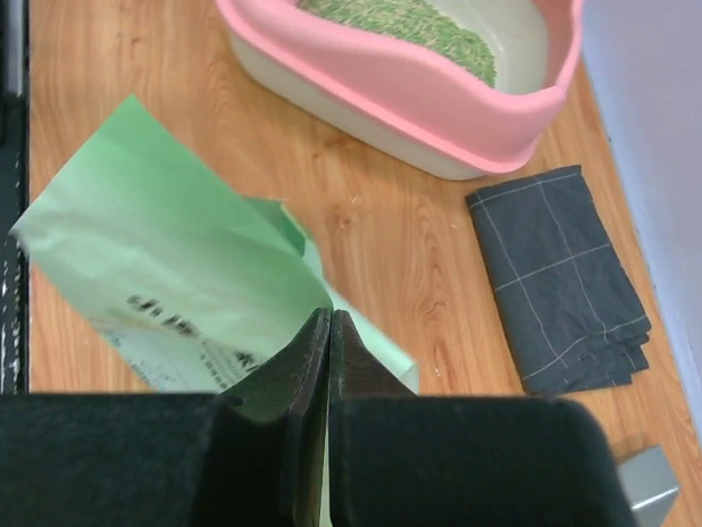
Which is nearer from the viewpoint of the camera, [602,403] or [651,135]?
[602,403]

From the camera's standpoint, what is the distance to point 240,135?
17.38 inches

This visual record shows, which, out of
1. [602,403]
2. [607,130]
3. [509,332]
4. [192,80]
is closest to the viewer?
[192,80]

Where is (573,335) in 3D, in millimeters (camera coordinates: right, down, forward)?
(248, 81, 491)

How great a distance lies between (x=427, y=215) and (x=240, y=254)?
13.73 inches

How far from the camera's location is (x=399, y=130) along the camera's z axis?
16.14 inches

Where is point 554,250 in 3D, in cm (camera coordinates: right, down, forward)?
(23.7, -1.5, 51.1)

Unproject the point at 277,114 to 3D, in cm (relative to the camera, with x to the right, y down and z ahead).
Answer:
(-7.7, -15.7, 46.3)

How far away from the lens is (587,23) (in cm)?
68.2

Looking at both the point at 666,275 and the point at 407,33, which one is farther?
the point at 666,275

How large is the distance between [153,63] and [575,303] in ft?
1.692

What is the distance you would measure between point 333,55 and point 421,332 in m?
0.275

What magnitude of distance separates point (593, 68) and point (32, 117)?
0.729m

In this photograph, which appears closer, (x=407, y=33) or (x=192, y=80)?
(x=192, y=80)

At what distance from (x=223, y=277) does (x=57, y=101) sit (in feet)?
1.096

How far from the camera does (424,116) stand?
403 mm

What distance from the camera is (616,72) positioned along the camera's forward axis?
0.644 meters

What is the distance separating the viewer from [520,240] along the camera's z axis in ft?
1.644

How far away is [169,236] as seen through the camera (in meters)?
0.174

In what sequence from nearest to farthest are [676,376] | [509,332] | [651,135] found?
[509,332], [676,376], [651,135]

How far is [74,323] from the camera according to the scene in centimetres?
35.0

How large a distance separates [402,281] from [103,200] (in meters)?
0.331

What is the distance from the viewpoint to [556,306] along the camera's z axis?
0.491 m
